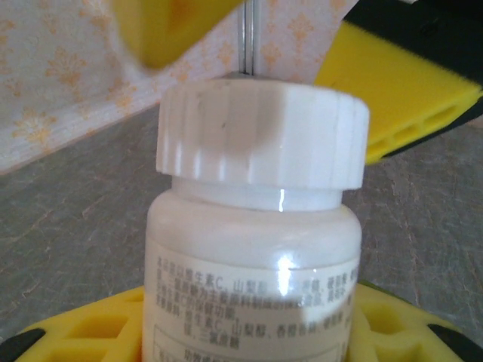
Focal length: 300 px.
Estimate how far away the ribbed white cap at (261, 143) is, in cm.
4.6
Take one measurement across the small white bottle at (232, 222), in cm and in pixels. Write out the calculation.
Actual span ≈ 4.3 cm
Edges: (148, 217), (360, 230)
Span in the image = √((360 − 148)² + (230 − 217)²) = 212 px
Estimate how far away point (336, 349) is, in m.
0.06
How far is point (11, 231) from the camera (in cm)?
30.3
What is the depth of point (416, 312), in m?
0.07
